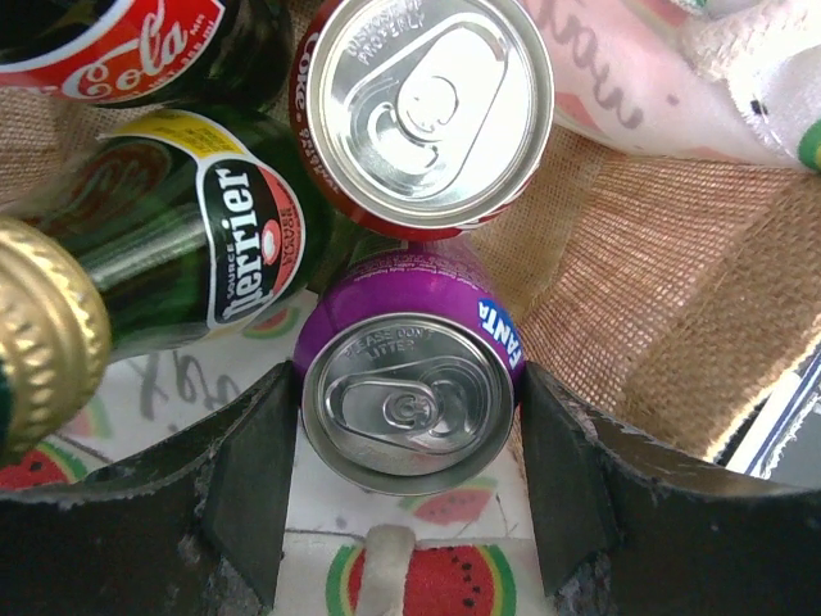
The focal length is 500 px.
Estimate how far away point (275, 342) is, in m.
0.187
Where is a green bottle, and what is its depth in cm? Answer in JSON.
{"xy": [169, 238], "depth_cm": 8.7}
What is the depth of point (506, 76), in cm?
10.8
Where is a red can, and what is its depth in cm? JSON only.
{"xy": [423, 96], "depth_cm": 10.6}
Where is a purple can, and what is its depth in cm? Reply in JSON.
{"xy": [408, 356], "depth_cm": 12.3}
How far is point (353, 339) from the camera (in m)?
0.121
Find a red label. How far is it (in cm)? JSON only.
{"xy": [144, 44], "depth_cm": 8.5}
